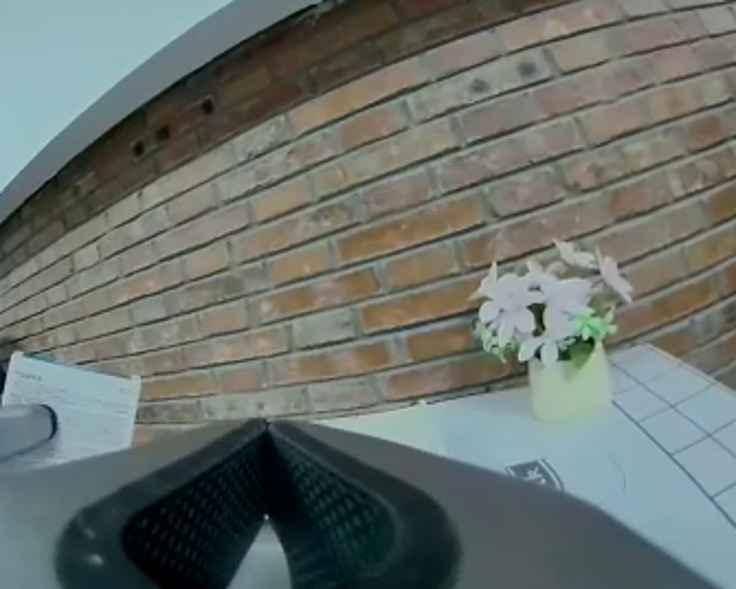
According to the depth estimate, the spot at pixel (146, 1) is 14.4 inches from the camera.
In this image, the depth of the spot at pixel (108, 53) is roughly 15.3 inches.
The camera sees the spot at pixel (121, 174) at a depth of 22.7 inches.
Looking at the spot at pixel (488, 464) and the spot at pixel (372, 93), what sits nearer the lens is the spot at pixel (488, 464).
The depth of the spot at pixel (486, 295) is 17.2 inches.
